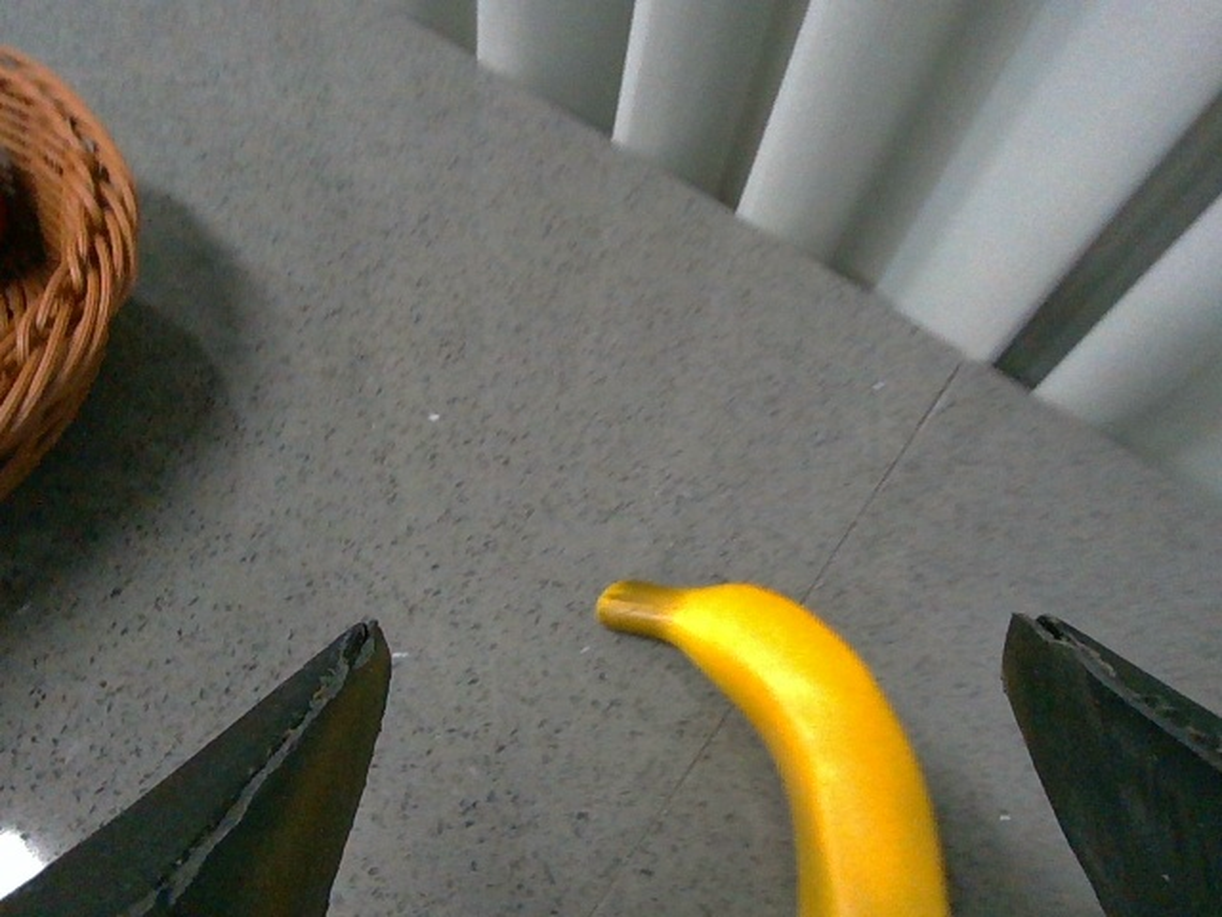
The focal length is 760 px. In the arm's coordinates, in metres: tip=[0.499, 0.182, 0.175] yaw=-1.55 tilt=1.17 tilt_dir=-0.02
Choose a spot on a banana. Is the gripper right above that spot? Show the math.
Banana: pixel (867, 849)
Spot straight below the gripper: (572, 852)
Offset right in the image: about 0.075 m
Offset up in the image: about -0.003 m
Image right, in the arm's axes = (cos(yaw), sin(yaw)) = (cos(-1.55), sin(-1.55)) = (0.021, -1.000)
Image up, in the arm's axes = (-sin(yaw), cos(yaw)) = (1.000, 0.021)
Move = offset right * image right + offset up * image up = 0.075 * (0.021, -1.000) + (-0.003) * (1.000, 0.021) = (-0.001, -0.075) m
Goal = tip + move = (0.499, 0.182) + (-0.001, -0.075) = (0.498, 0.107) m
Length of the move = sqrt((-0.001)^2 + (-0.075)^2) = 0.075 m
Lined up (within 0.02 m)? 0.075 >= 0.02, so no
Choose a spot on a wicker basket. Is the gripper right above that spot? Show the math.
Wicker basket: pixel (69, 191)
Spot straight below the gripper: (572, 852)
Offset right in the image: about -0.188 m
Offset up in the image: about 0.187 m
Image right, in the arm's axes = (cos(yaw), sin(yaw)) = (cos(-1.55), sin(-1.55)) = (0.021, -1.000)
Image up, in the arm's axes = (-sin(yaw), cos(yaw)) = (1.000, 0.021)
Move = offset right * image right + offset up * image up = -0.188 * (0.021, -1.000) + 0.187 * (1.000, 0.021) = (0.183, 0.192) m
Goal = tip + move = (0.499, 0.182) + (0.183, 0.192) = (0.682, 0.374) m
Length of the move = sqrt(0.183^2 + 0.192^2) = 0.265 m
Lined up (within 0.02 m)? 0.265 >= 0.02, so no
